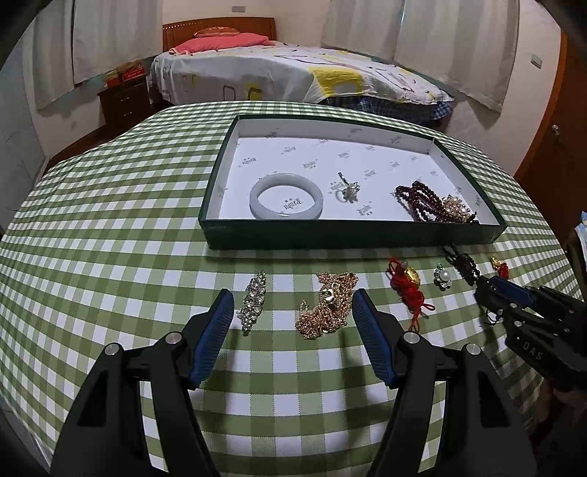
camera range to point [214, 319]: 8.9 centimetres
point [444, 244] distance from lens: 19.7 centimetres
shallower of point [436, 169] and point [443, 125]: Point [436, 169]
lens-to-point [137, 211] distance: 19.7 centimetres
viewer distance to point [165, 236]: 18.0 centimetres
